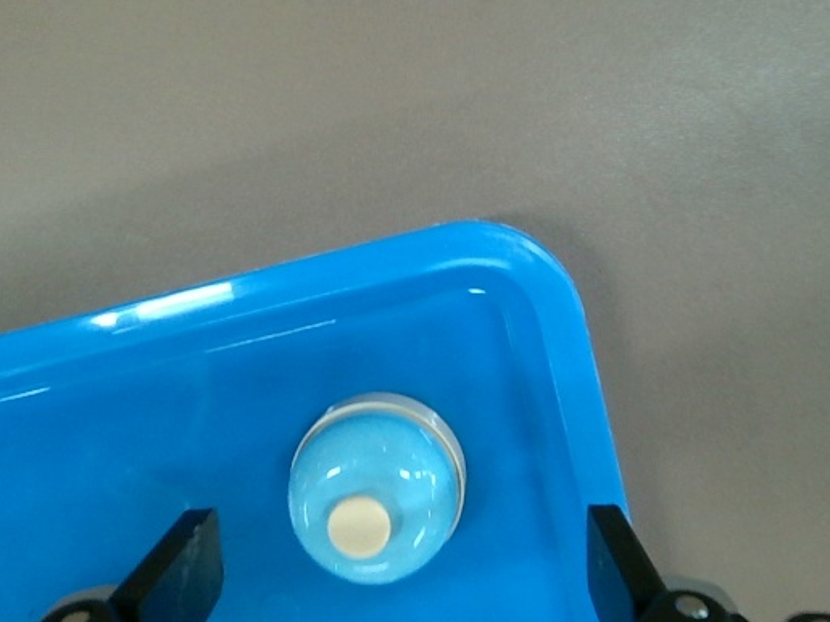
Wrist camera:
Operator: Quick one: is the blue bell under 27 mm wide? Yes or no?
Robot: no
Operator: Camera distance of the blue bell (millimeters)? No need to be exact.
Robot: 200 mm
